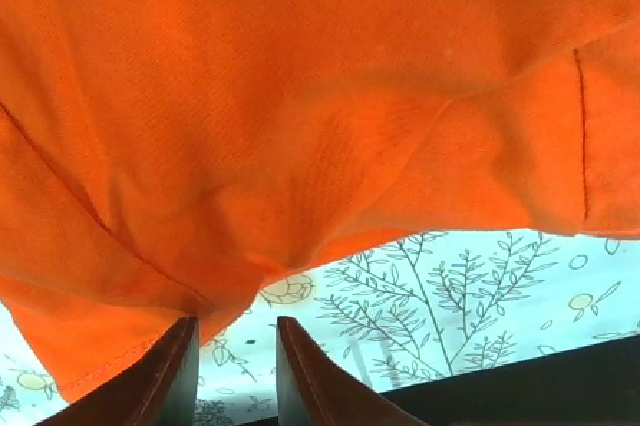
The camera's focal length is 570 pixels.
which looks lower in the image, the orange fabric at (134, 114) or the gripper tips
the gripper tips
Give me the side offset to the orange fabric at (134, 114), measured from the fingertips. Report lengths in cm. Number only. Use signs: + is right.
-2.1
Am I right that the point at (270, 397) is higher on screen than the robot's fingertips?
no
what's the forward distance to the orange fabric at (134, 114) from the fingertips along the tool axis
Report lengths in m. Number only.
0.014
